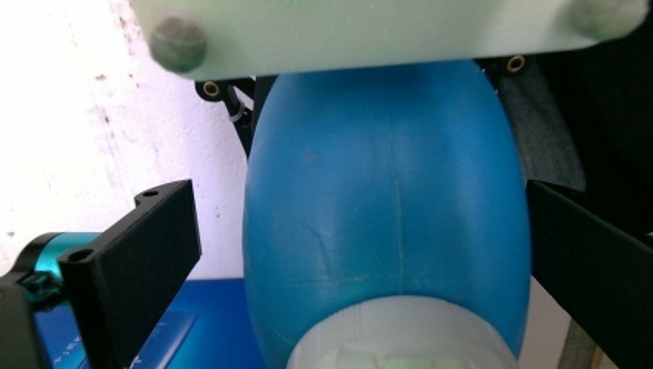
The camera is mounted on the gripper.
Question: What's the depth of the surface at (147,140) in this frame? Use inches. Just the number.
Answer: 10.5

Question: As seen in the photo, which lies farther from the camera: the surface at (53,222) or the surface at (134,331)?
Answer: surface at (53,222)

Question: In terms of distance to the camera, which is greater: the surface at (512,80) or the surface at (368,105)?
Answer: surface at (512,80)

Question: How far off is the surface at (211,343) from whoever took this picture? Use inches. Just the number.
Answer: 9.3

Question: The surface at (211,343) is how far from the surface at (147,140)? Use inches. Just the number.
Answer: 6.4

